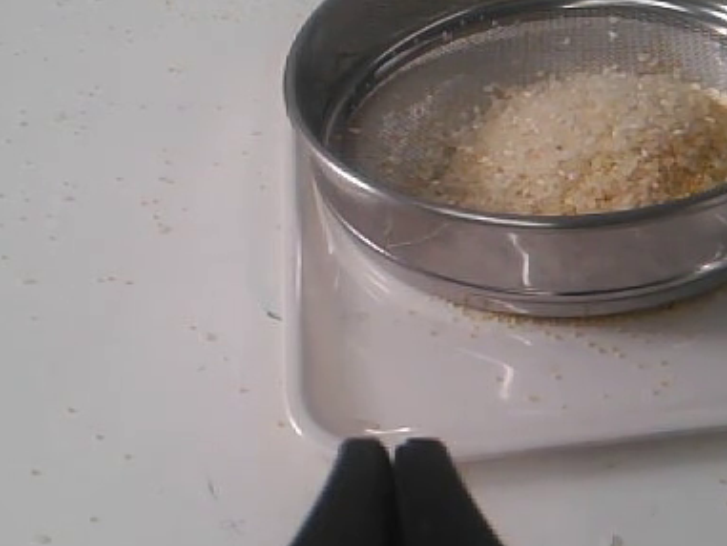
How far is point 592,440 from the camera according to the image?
27.9 cm

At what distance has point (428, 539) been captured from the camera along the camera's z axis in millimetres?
90

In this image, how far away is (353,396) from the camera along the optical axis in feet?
0.99

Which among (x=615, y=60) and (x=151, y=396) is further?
(x=615, y=60)

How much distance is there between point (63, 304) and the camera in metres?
0.35

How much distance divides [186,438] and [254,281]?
0.07 m

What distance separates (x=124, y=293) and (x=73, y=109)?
0.444 feet

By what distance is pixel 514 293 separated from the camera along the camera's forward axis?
0.30 m

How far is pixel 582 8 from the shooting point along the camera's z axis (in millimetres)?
438

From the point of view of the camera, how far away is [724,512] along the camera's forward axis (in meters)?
0.26

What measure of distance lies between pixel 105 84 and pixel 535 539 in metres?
0.31

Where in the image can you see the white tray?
(590, 377)

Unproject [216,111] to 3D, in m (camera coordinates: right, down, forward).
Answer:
(-0.068, -0.074, 0.432)

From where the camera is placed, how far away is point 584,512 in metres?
0.27

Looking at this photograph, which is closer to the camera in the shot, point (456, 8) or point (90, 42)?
point (456, 8)

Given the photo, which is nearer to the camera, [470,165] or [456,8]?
[470,165]

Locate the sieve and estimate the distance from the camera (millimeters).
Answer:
[571, 254], 281 millimeters

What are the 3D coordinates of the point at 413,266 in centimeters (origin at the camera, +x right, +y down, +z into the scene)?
(1.7, -0.2, 31.7)

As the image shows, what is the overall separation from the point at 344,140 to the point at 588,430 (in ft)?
0.56
